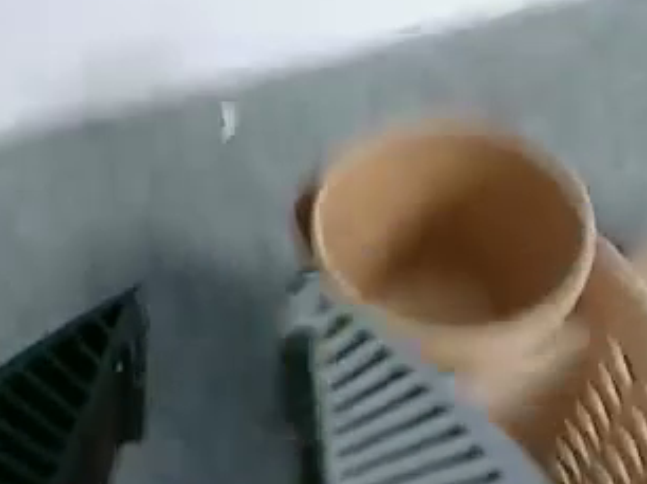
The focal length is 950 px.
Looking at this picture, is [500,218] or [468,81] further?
[468,81]

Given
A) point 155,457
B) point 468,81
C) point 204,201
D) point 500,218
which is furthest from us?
point 468,81

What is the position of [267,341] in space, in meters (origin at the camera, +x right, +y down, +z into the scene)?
(-0.026, 0.046, 0.446)

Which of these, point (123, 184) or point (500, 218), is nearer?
point (500, 218)

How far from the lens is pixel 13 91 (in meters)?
0.50

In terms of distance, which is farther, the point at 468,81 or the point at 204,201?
the point at 468,81

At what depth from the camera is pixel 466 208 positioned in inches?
12.89

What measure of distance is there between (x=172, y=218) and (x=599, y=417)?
0.25m

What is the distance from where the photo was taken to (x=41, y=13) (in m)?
0.47

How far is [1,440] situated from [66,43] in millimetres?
422

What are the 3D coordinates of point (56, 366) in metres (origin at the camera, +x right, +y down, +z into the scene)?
(-0.032, 0.015, 0.113)

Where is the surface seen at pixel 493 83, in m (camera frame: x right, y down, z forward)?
(0.093, -0.088, 0.544)

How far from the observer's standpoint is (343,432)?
10.1cm

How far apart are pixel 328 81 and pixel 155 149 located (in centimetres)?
10.8

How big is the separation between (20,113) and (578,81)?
12.14 inches

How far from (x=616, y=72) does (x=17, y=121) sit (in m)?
0.33

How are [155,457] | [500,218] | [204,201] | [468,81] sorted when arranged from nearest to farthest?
1. [500,218]
2. [155,457]
3. [204,201]
4. [468,81]

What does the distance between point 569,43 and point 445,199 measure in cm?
26.8

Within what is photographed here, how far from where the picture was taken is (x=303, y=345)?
117mm

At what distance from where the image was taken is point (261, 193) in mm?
503

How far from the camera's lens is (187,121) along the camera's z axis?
0.54 meters

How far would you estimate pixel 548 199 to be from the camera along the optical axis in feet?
0.99

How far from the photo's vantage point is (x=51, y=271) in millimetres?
479
